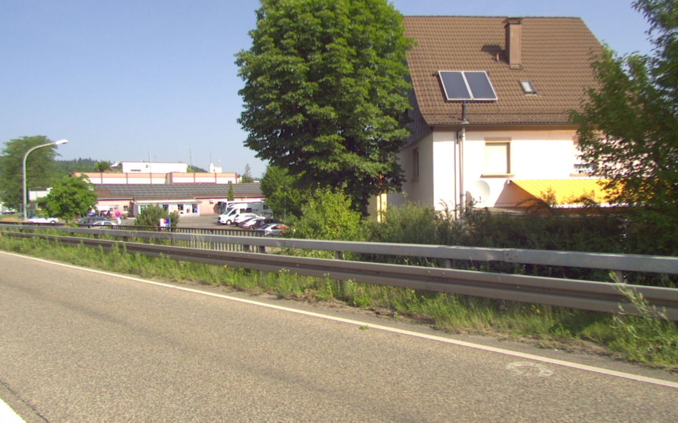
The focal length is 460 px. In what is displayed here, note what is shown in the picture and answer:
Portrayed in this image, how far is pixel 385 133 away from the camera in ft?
59.4

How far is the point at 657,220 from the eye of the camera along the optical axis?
5.98 m

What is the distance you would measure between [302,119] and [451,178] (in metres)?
6.27

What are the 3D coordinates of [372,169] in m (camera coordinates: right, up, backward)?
(1.41, 1.73, -19.24)

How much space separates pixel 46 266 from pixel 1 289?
4505 mm

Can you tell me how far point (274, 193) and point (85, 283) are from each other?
4727 cm

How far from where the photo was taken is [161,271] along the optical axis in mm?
10497

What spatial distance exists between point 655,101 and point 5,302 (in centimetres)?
1078

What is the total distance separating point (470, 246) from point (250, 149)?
12034 mm

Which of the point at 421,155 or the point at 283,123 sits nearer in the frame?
the point at 283,123

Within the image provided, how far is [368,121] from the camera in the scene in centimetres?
1698

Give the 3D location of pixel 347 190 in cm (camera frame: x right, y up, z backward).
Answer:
(37, 83, -1912)

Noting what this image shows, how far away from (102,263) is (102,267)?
162 millimetres

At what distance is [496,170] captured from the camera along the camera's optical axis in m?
17.9

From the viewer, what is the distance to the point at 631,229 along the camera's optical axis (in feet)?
20.2

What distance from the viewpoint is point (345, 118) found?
16852mm

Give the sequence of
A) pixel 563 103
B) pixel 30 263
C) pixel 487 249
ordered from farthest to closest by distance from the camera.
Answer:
pixel 563 103
pixel 30 263
pixel 487 249

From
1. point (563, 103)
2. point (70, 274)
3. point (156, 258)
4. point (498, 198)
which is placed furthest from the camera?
point (563, 103)

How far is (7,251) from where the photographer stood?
1825 centimetres

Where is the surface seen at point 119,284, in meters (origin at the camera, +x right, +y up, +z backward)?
(-5.07, -1.64, -10.75)

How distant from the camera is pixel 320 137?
20116mm

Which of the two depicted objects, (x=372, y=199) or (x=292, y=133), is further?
(x=372, y=199)

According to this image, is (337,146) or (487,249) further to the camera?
(337,146)
